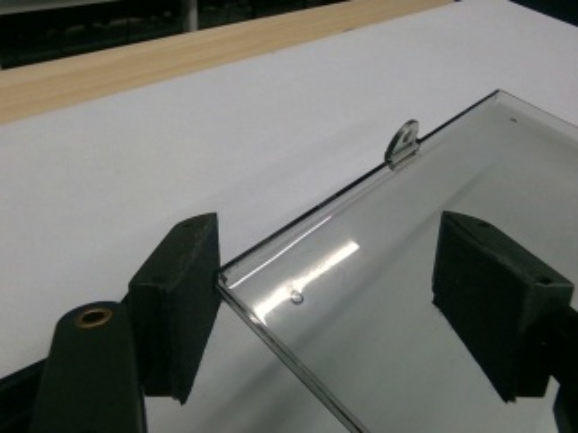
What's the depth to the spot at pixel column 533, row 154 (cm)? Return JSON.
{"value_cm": 24.7}
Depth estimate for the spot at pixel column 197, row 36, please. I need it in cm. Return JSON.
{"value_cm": 34.5}
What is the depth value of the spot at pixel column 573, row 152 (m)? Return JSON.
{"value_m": 0.257}
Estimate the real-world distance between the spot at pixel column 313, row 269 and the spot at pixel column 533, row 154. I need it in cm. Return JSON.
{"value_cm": 18.1}
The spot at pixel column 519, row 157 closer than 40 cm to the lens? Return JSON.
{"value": true}
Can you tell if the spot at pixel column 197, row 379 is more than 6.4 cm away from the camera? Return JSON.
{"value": true}
